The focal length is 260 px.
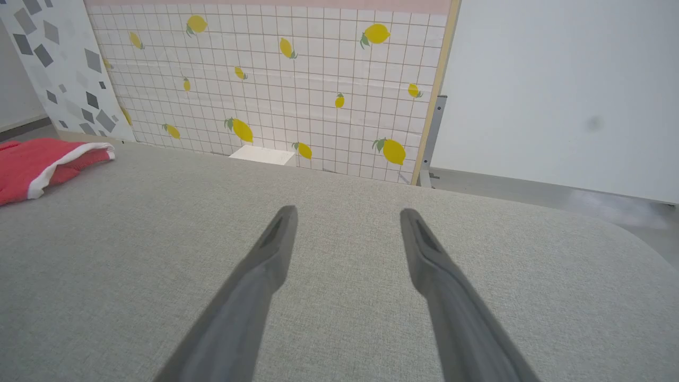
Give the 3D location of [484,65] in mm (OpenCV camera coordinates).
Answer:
(484, -422, 879)

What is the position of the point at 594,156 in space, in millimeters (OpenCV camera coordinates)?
(939, -124, 944)

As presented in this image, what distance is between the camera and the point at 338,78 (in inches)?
33.03

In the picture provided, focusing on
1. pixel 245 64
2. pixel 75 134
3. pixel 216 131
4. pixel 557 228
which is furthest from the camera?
pixel 75 134

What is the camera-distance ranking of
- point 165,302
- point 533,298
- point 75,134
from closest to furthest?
point 165,302, point 533,298, point 75,134

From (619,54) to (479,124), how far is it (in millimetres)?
440

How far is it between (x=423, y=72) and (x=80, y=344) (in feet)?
2.869

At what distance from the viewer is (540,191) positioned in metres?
1.062

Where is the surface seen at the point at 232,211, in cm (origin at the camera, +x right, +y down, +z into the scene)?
(-14.6, 2.9, 35.1)

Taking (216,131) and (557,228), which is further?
(216,131)

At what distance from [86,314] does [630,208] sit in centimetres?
159.8

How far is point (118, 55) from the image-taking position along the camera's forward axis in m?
0.976

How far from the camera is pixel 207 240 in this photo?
30.4 cm

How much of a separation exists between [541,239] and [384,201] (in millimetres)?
213

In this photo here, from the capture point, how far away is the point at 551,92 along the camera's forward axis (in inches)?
34.31

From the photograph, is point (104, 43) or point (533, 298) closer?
point (533, 298)

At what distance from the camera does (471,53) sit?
87.0cm

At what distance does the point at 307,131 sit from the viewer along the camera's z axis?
965 millimetres

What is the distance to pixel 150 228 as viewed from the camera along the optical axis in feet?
1.032

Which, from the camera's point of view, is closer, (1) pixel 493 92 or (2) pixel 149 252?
(2) pixel 149 252

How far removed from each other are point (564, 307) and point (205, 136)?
1199mm

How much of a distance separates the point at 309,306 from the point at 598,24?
3.687ft

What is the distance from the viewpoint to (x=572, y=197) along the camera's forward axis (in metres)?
1.045
